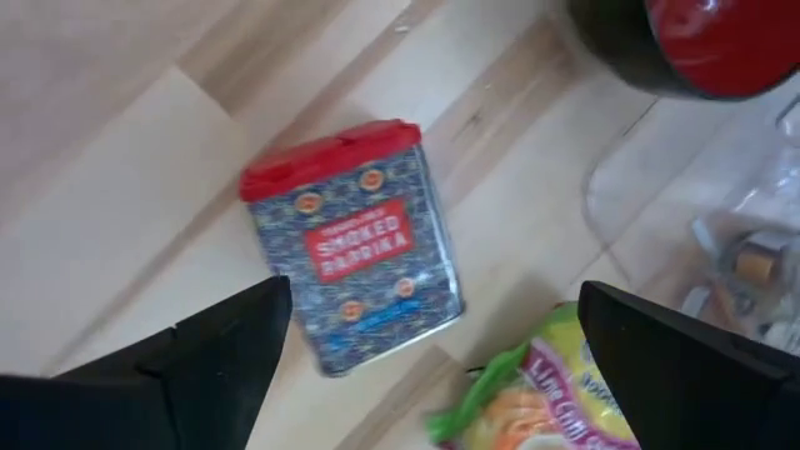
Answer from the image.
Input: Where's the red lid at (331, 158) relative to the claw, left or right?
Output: Left.
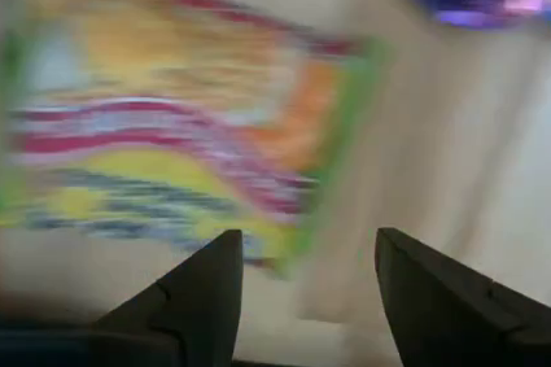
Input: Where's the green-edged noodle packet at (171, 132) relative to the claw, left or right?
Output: Left.
